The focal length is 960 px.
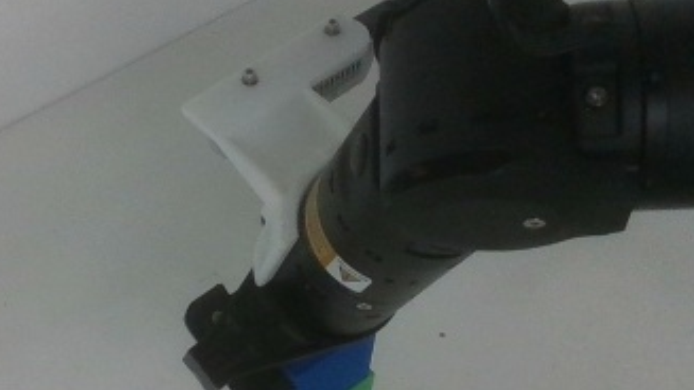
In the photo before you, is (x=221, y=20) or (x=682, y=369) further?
(x=221, y=20)

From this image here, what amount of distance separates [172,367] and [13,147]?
0.768 feet

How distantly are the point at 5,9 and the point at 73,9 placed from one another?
5.4cm

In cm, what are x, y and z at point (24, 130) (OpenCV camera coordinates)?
(-24.6, -5.1, 72.0)

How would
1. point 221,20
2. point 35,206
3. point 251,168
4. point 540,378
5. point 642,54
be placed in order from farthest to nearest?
point 221,20 → point 35,206 → point 540,378 → point 251,168 → point 642,54

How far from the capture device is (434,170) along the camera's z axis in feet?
0.834

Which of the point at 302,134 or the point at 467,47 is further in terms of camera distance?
the point at 302,134

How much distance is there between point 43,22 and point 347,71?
38.0 centimetres

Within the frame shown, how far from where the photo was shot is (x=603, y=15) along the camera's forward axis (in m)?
0.256

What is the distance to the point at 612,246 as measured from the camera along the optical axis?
0.669 meters

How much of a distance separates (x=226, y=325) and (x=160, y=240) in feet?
0.918

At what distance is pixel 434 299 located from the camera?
0.635 meters

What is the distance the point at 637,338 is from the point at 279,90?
1.143ft

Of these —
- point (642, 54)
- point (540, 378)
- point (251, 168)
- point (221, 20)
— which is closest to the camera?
point (642, 54)

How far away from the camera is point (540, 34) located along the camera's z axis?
254mm

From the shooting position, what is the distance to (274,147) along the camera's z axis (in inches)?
14.21

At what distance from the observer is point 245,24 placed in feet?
2.637

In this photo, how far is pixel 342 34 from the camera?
0.390 m

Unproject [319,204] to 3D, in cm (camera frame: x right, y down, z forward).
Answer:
(-0.9, 0.3, 32.7)

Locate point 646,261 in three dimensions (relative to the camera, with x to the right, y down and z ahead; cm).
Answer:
(19.6, 4.5, 66.2)

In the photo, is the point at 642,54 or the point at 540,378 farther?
the point at 540,378

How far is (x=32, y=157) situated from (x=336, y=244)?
0.449m

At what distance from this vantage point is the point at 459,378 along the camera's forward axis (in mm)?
598
